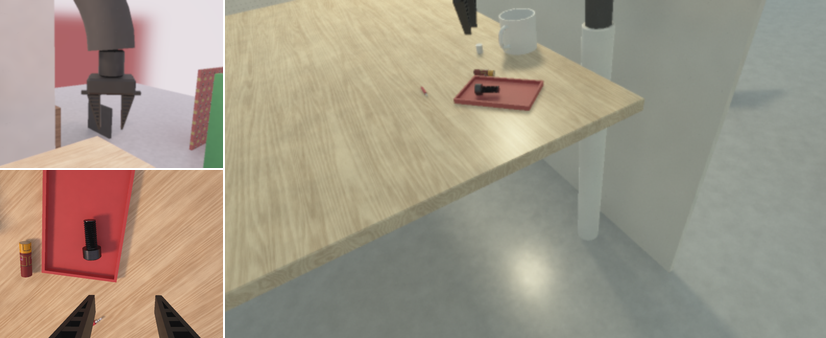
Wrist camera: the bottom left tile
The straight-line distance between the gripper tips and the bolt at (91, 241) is 14 centimetres.
